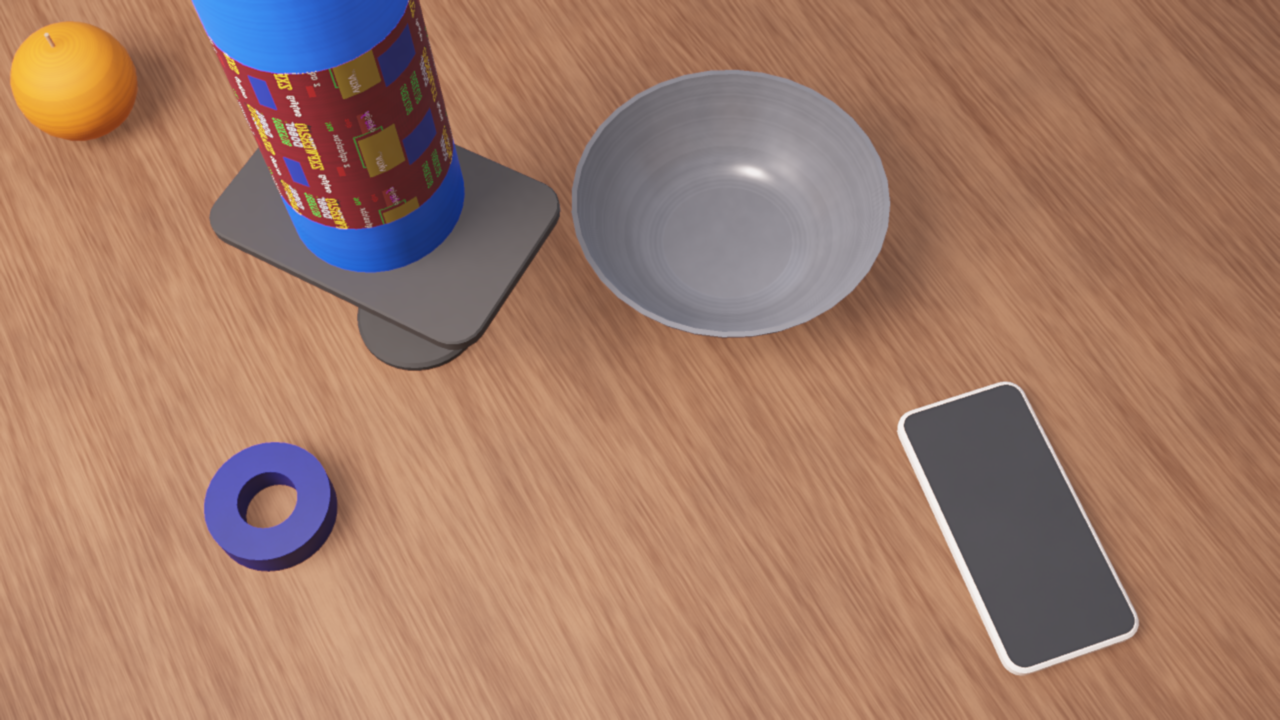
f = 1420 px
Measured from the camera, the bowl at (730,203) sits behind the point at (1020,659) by 0.133 m.
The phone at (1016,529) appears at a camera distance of 0.743 m.
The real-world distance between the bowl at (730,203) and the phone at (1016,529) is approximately 0.253 m.
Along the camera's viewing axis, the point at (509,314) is 0.820 m out.
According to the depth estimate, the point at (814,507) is 0.761 m from the camera.
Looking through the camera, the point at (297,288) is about 0.832 m away.
